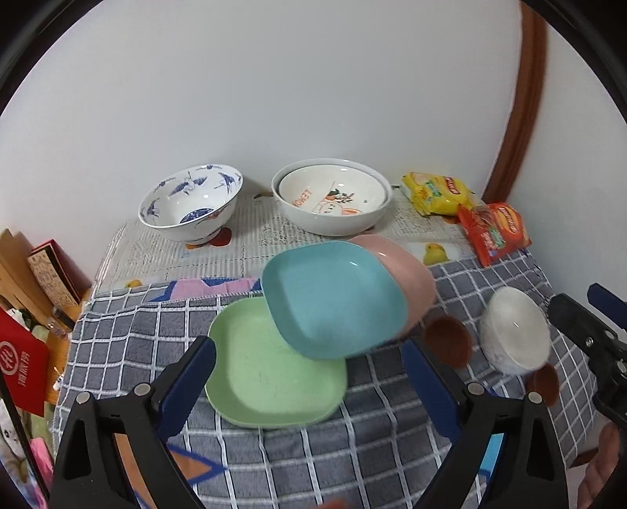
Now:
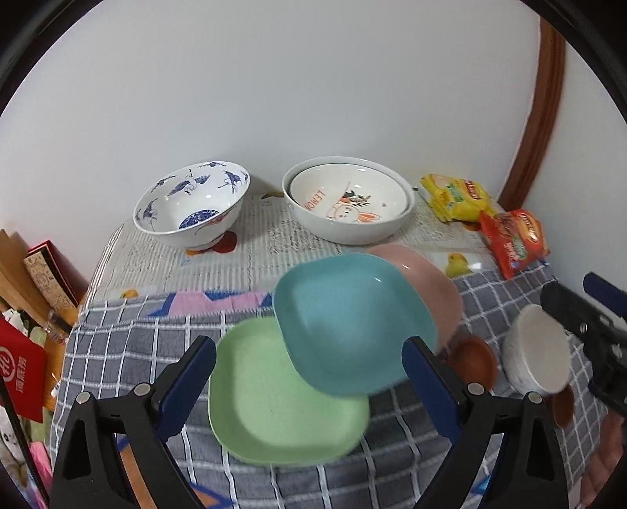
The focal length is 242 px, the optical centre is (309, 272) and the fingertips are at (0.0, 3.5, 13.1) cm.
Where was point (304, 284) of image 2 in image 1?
[290, 269]
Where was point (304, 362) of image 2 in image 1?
[290, 336]
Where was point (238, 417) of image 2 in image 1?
[230, 386]
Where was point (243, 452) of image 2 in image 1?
[235, 416]
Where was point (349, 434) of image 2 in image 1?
[330, 398]
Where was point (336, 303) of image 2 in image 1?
[319, 286]
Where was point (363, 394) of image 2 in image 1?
[341, 358]
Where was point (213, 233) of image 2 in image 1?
[210, 227]
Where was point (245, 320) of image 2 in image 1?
[238, 300]
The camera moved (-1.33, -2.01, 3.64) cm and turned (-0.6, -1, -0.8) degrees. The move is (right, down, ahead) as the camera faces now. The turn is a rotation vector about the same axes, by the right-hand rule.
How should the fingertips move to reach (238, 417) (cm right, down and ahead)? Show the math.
Same point in image 1: (230, 386)
Lens distortion: too large to triangulate
Depth by eye ≈ 19.2 cm
Right of the camera ≈ -6.8 cm
Down from the camera ≈ 13.8 cm
Offset = (right, down, depth) - fingertips = (-6.8, 13.8, 19.2) - (0.0, 3.5, 13.1) = (-6.8, 10.3, 6.1) cm
Between the fingers? no
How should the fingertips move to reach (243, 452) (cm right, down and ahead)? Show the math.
Same point in image 1: (235, 416)
Lens distortion: too large to triangulate
Depth by eye ≈ 15.8 cm
Right of the camera ≈ -5.6 cm
Down from the camera ≈ 15.3 cm
Offset = (right, down, depth) - fingertips = (-5.6, 15.3, 15.8) - (0.0, 3.5, 13.1) = (-5.6, 11.8, 2.7) cm
Between the fingers? no
